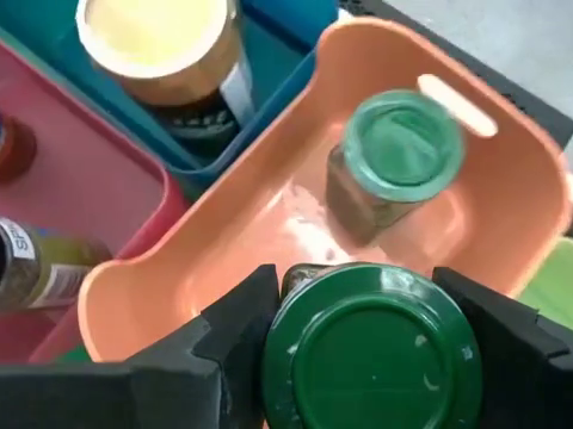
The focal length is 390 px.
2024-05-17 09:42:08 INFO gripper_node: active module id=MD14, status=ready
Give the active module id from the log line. MD14
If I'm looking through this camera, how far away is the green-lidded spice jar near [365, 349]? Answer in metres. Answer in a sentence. From where the picture was taken, the green-lidded spice jar near [365, 349] is about 0.075 metres away.
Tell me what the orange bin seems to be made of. It seems to be made of plastic.
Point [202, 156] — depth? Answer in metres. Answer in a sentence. The depth at point [202, 156] is 0.233 metres.
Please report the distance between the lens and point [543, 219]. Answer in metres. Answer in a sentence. Measured from the camera, point [543, 219] is 0.166 metres away.
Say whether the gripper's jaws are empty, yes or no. No, they hold a jar.
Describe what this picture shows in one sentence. A gripper holds a green-lidded jar above an orange bin containing another green-lidded jar, with more jars in blue and red bins nearby.
